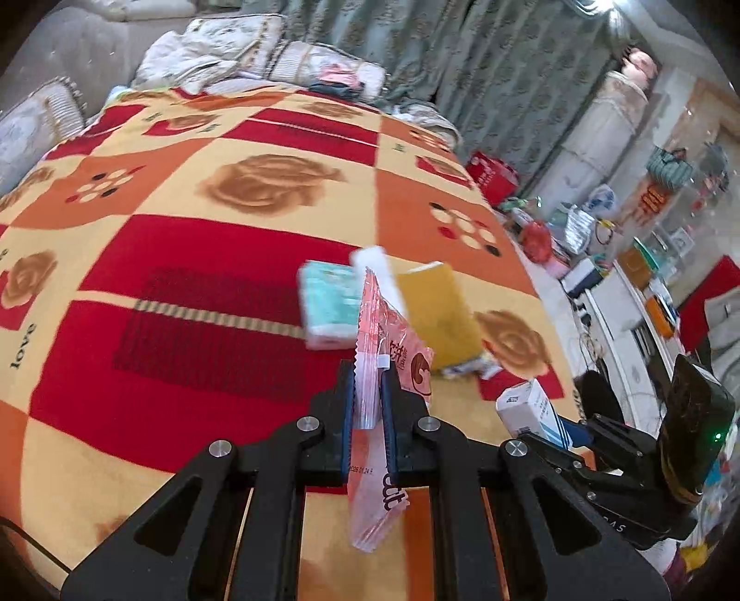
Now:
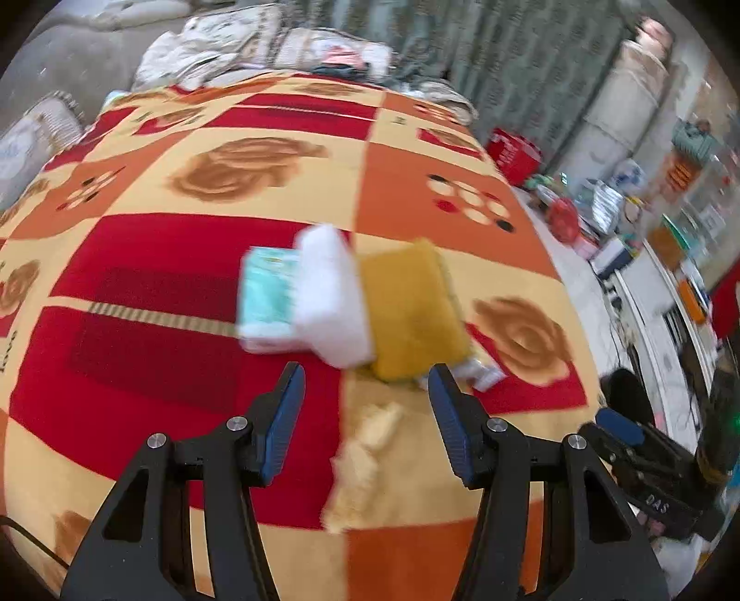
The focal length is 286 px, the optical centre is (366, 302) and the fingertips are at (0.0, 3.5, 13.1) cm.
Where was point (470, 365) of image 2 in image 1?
[479, 361]
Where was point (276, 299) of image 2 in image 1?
[338, 305]
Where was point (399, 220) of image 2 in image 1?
[411, 243]
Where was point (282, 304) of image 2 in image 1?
[343, 309]
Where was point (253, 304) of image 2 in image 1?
[320, 309]
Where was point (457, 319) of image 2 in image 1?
[475, 327]
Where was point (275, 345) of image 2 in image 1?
[338, 343]
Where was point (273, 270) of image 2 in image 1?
[331, 281]
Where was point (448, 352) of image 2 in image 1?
[471, 349]
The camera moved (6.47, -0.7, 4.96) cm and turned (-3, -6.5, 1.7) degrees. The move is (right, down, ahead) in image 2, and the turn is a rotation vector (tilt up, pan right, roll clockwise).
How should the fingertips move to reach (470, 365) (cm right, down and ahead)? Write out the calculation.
Same point in image 1: (479, 361)
Lens distortion: too large to triangulate
Depth by eye ≈ 19.4 cm
Right of the camera ≈ 7.5 cm
Down from the camera ≈ 4.6 cm
From the fingertips = (right, down, depth) - fingertips = (7.5, 4.6, 19.4) - (0.0, 3.5, 13.1) = (7.5, 1.1, 6.3) cm
Would the fingertips close on that exact spot? no
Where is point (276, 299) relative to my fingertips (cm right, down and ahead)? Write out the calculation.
Same point in image 1: (338, 305)
Lens distortion: small
With the camera's turn undone = (338, 305) rotated by (3, 6.5, -1.7) degrees = (370, 290)
Shift in x = 370 - 276 = 94 px
Pixels from centre = 370 - 366 = 4 px
Depth = (focal length · move right - pixels from centre · move ahead) / shift = (286 · 6.47 - 4 · 4.96) / 94 = (1850.42 - 19.84) / 94 = 1830.58 / 94 = 19.5 cm
Right of the camera ≈ -6.3 cm
Down from the camera ≈ -0.2 cm
From the fingertips = (right, down, depth) - fingertips = (-6.3, -0.2, 19.5) - (0.0, 3.5, 13.1) = (-6.3, -3.7, 6.4) cm
Would the fingertips close on that exact spot? no
